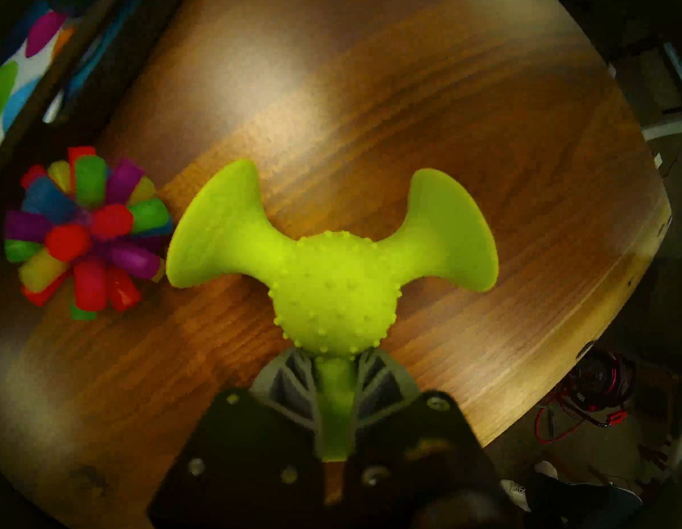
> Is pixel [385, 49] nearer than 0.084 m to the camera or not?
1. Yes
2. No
2
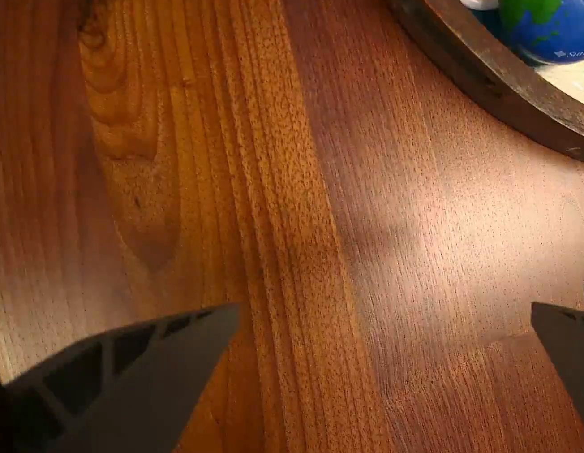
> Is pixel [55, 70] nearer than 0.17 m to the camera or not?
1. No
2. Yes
1
